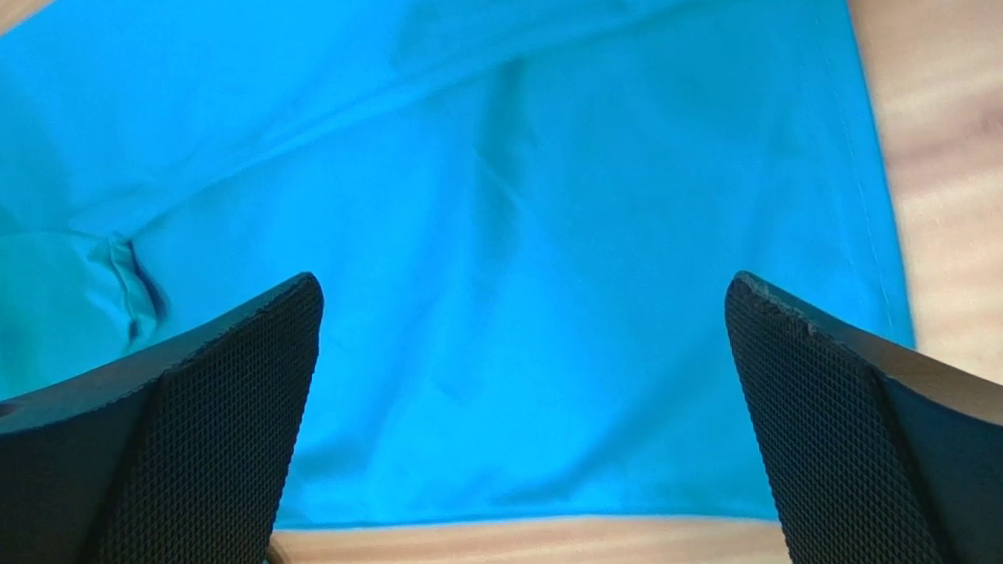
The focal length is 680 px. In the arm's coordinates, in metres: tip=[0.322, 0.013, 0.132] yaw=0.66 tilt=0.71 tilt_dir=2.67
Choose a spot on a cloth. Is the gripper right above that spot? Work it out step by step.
Cloth: pixel (457, 77)
Going straight down, the gripper lands at: (641, 170)
Offset right in the picture ≈ -0.075 m
Offset up in the picture ≈ 0.034 m
Picture right, in the arm's axes = (cos(yaw), sin(yaw)) = (cos(0.66), sin(0.66)) = (0.790, 0.613)
Picture up, in the arm's axes = (-sin(yaw), cos(yaw)) = (-0.613, 0.790)
Move = offset right × picture right + offset up × picture up = -0.075 × (0.790, 0.613) + 0.034 × (-0.613, 0.790) = (-0.080, -0.019) m
New position = tip + move = (0.322, 0.013) + (-0.080, -0.019) = (0.242, -0.006) m
Length of the move = √((-0.080)² + (-0.019)²) = 0.082 m
Lined up (within 0.02 m)? 0.082 ≥ 0.02, so no
